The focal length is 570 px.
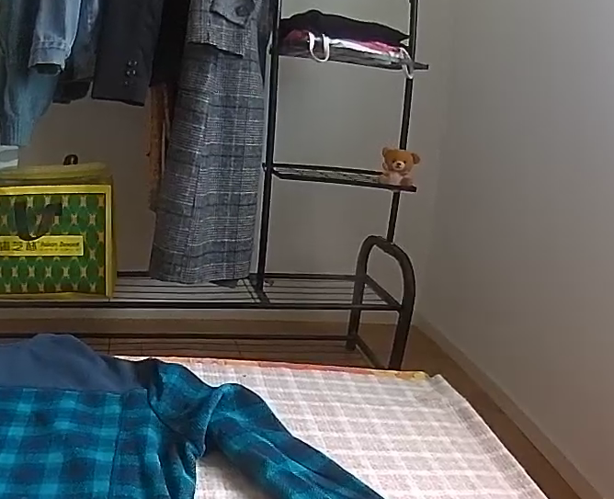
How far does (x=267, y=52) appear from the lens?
1.304 meters

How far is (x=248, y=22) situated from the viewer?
105.5cm

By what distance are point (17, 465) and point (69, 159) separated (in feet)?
3.155

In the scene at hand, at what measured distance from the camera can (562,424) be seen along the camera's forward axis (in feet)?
4.276

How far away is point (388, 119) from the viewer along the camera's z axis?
1838mm

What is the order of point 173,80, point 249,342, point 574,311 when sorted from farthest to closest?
point 249,342, point 574,311, point 173,80

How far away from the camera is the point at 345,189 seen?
185.2cm

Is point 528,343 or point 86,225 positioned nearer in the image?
point 86,225

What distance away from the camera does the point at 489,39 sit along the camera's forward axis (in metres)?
1.718

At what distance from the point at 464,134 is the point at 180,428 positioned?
60.78 inches

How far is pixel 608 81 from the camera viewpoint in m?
1.238

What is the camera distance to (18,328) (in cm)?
150.7

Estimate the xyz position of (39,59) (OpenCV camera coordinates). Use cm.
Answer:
(-45.2, -36.4, 90.0)

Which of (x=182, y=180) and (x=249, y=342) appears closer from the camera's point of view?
(x=182, y=180)

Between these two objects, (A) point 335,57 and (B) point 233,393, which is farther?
(A) point 335,57

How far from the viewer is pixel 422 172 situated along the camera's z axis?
6.495ft

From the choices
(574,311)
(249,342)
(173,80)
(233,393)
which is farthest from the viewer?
(249,342)

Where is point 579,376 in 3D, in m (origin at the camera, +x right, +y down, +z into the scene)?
(0.694, 0.272, 1.271)

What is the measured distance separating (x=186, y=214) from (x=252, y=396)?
1.801 feet

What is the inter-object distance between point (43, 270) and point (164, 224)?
1.052ft

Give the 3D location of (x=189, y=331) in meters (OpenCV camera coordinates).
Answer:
(-0.348, 0.243, 1.643)

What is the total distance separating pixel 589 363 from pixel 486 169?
72.4 centimetres

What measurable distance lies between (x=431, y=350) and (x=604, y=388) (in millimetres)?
737
